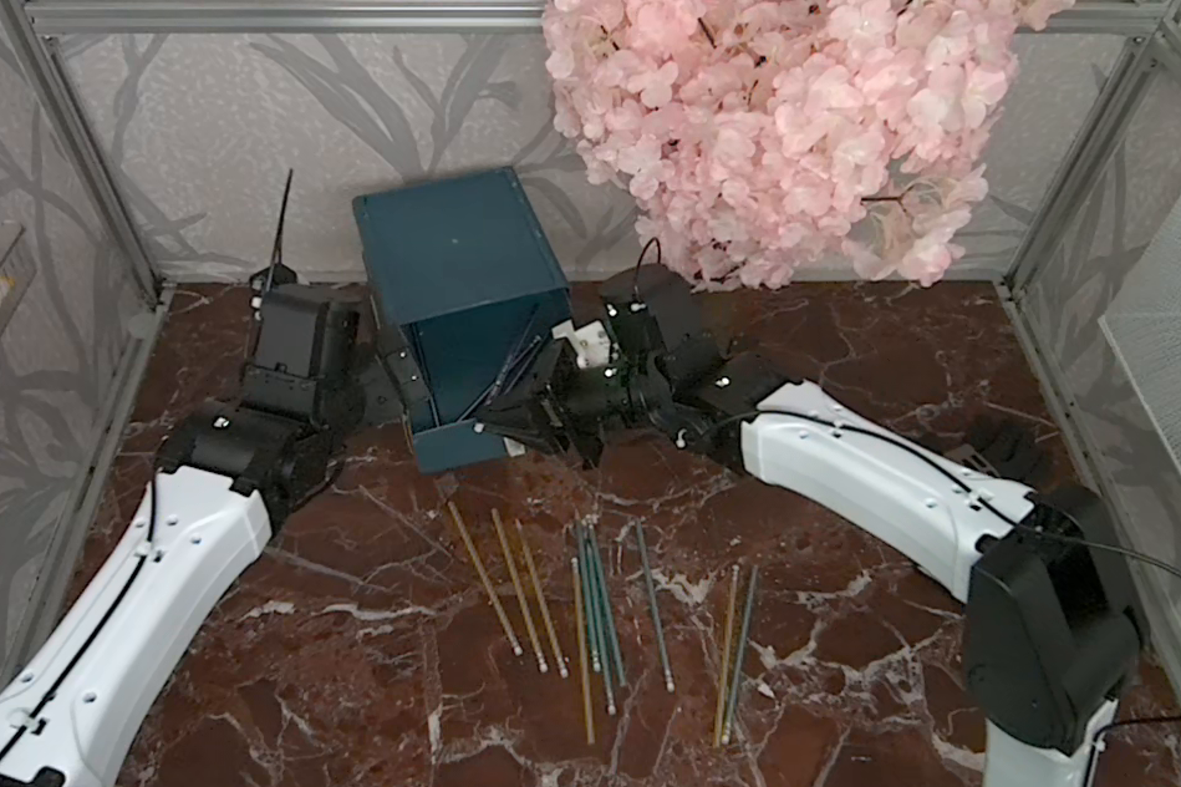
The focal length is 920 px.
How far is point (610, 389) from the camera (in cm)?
73.0
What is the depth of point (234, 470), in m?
0.532
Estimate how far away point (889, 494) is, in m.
0.549
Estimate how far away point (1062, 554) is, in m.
0.537
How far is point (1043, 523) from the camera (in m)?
0.521
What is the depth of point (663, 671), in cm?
88.9
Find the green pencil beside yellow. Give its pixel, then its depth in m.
(729, 720), 0.860 m
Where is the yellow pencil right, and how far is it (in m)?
(736, 572), 0.960 m
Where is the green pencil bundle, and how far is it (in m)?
(599, 597), 0.937 m
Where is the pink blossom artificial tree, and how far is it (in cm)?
(774, 90), 63.5 cm
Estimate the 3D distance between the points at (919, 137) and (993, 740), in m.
0.413
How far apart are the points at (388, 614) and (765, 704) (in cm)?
38.1
